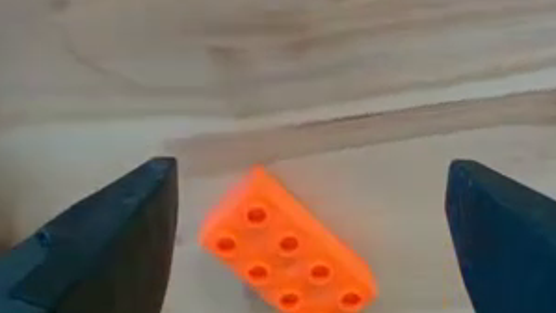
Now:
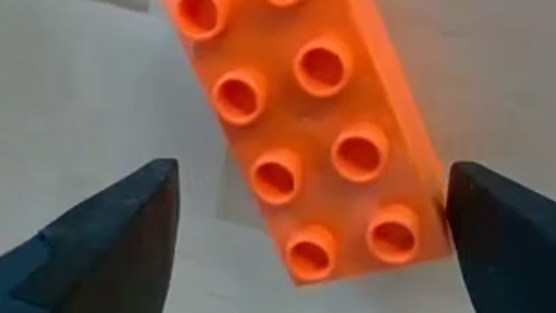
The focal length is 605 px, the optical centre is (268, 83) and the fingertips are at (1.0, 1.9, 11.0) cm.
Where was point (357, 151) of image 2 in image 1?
[318, 271]
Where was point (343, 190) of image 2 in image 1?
[320, 291]
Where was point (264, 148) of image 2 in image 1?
[279, 289]
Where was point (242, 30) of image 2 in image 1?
[247, 244]
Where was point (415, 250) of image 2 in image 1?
[362, 301]
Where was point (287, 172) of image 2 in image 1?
[293, 295]
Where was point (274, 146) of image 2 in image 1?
[283, 286]
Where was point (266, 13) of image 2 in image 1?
[255, 233]
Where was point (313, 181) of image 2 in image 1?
[306, 293]
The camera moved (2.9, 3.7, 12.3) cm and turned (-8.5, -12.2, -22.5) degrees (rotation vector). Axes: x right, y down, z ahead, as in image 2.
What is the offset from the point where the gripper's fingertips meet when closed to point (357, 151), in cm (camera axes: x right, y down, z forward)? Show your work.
Same point in image 1: (318, 271)
Lens distortion: small
Corrected for the turn = (318, 271) rotated by (8.5, 12.2, 22.5) degrees = (385, 212)
Disparity in y = 212 − 151 = 61 px
Pixels from centre = 212 − 83 = 129 px
Depth = (focal length × move down − pixels from centre × move ahead) ÷ disparity = (605 × 3.7 − 129 × 12.3) ÷ 61 = (2238.5 − 1586.7) ÷ 61 = 651.8 ÷ 61 = 10.7 cm
Right of the camera = (x − centre x) × depth ÷ focal length = (357 − 268) × 10.7 ÷ 605 = 1.6 cm
Down from the camera = (y − centre y) × depth ÷ focal length = (151 − 83) × 10.7 ÷ 605 = 1.2 cm
From the fingertips = (right, down, depth) − fingertips = (1.6, 1.2, 10.7) − (1.0, 1.9, 11.0) = (0.6, -0.7, -0.3) cm
Is that point where the fingertips would close? yes
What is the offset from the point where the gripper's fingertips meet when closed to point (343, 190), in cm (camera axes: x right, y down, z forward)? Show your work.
Same point in image 1: (320, 291)
Lens distortion: small, but the shift is too small to rely on once the turn is undone
Depth ≈ 10.4 cm
Right of the camera = (x − centre x) × depth ÷ focal length = (343 − 268) × 10.4 ÷ 605 = 1.3 cm
Down from the camera = (y − centre y) × depth ÷ focal length = (190 − 83) × 10.4 ÷ 605 = 1.8 cm
From the fingertips = (right, down, depth) − fingertips = (1.3, 1.8, 10.4) − (1.0, 1.9, 11.0) = (0.3, -0.1, -0.6) cm
Is that point where the fingertips would close? yes
